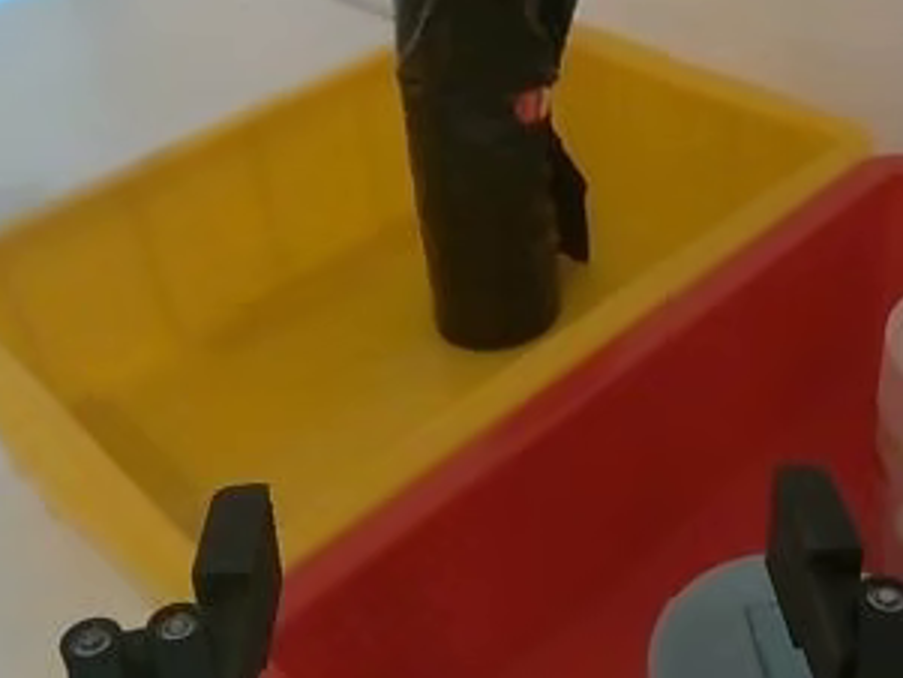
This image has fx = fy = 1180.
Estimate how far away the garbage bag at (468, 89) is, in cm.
33.3
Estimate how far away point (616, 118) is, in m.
0.41
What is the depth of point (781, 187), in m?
0.33
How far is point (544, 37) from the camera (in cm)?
32.5
